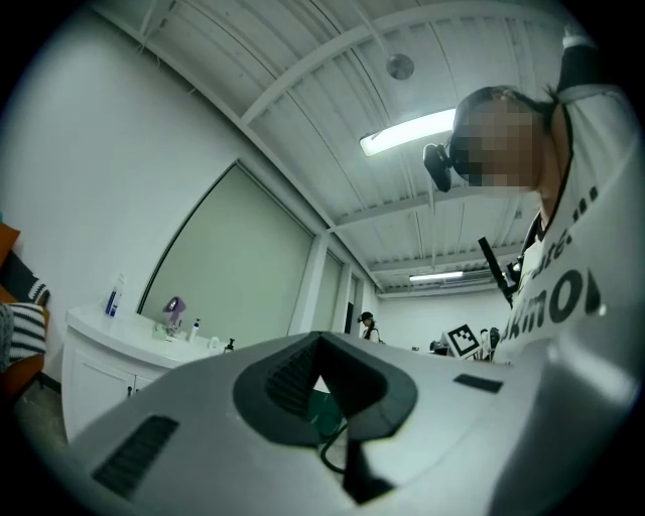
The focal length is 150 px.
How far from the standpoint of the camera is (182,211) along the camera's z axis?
0.91 meters

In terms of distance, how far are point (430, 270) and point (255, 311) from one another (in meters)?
3.58

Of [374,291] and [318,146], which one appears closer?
[318,146]

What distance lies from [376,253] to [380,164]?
1.95m

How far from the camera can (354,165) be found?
5.585ft

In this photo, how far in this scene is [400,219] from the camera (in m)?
2.26

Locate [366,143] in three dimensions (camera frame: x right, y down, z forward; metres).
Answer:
(0.402, -1.023, 1.141)

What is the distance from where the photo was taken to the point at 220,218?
133.5cm

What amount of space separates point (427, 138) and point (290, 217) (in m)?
2.00

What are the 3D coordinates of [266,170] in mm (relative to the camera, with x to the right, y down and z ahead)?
(-676, -1079, 1671)

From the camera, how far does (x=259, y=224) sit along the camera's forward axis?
1719mm

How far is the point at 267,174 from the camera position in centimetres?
167.7

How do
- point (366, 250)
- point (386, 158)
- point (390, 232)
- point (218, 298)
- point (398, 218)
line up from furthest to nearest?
point (366, 250), point (390, 232), point (398, 218), point (386, 158), point (218, 298)

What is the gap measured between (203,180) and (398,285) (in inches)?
190.50

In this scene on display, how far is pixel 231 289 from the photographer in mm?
1339

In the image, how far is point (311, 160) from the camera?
1.74 metres

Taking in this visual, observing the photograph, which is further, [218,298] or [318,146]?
[318,146]

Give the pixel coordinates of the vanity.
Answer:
[105,347]
